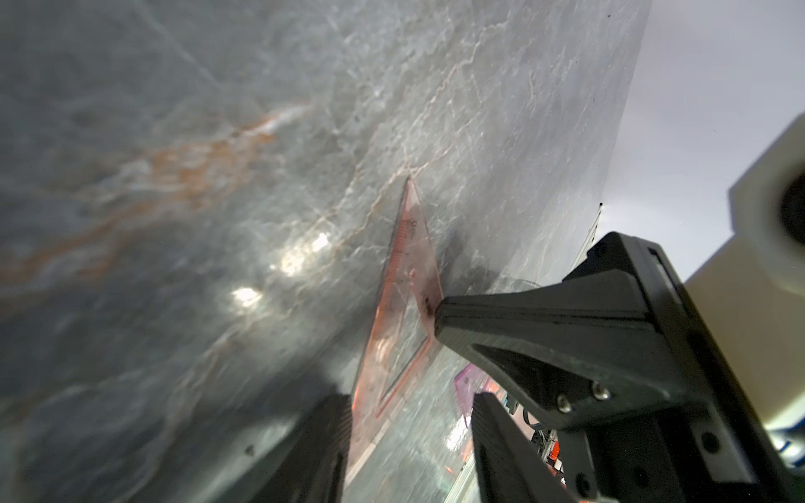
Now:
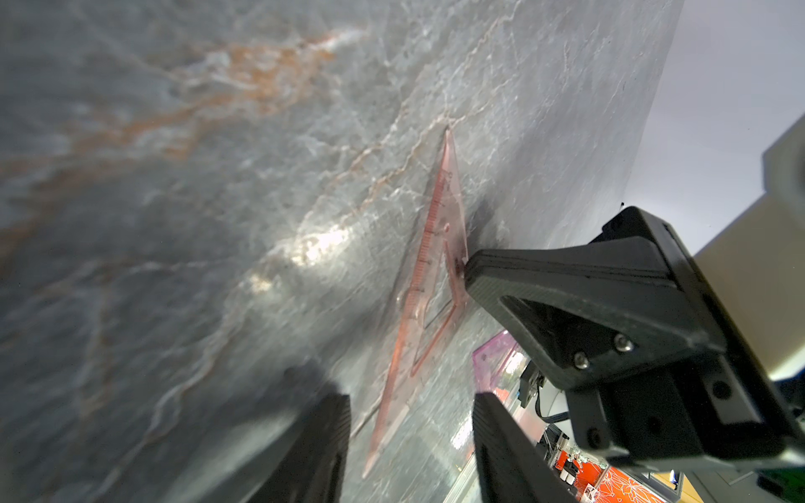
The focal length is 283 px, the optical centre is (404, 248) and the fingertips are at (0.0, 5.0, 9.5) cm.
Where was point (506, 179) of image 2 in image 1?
[477, 211]
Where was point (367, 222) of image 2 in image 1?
[327, 286]
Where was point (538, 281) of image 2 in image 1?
[504, 331]
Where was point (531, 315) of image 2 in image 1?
[509, 355]
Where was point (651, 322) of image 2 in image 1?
[623, 373]
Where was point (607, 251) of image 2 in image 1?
[580, 290]
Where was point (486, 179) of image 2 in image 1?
[455, 216]
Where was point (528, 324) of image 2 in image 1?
[506, 366]
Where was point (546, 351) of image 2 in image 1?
[528, 392]
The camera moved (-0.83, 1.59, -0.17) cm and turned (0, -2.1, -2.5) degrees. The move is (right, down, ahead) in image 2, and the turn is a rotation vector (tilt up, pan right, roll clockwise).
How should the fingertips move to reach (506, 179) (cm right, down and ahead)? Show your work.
Match in image 1: (477, 211)
Lens distortion: small
Without the rotation = (477, 211) rotated by (0, 2.1, 2.5) degrees = (490, 214)
Disparity in y = 214 - 179 = 35 px
Pixels from centre = 214 - 248 = -34 px
Depth = (focal length * move down - pixels from centre * move ahead) / disparity = (283 * 1.59 - (-34) * (-0.17)) / 35 = (449.97 - 5.78) / 35 = 444.19 / 35 = 12.7 cm
Right of the camera ~ 4.6 cm
Down from the camera ~ -2.9 cm
From the fingertips = (right, down, depth) - fingertips = (4.6, -2.9, 12.7) - (0.0, 5.0, 9.5) = (4.6, -7.9, 3.2) cm
Would the fingertips close on that exact spot? no
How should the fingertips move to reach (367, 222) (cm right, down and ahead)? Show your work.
Match in image 1: (327, 286)
Lens distortion: small
Without the rotation = (327, 286) rotated by (0, 2.1, 2.5) degrees = (336, 283)
Disparity in y = 283 - 222 = 61 px
Pixels from centre = 283 - 248 = 35 px
Depth = (focal length * move down - pixels from centre * move ahead) / disparity = (283 * 1.59 - 35 * (-0.17)) / 61 = (449.97 - (-5.95)) / 61 = 455.92 / 61 = 7.5 cm
Right of the camera = (x - centre x) * depth / focal length = (367 - 404) * 7.5 / 283 = -1.0 cm
Down from the camera = (y - centre y) * depth / focal length = (222 - 248) * 7.5 / 283 = -0.7 cm
From the fingertips = (right, down, depth) - fingertips = (-1.0, -0.7, 7.5) - (0.0, 5.0, 9.5) = (-1.0, -5.7, -2.0) cm
Would the fingertips close on that exact spot? no
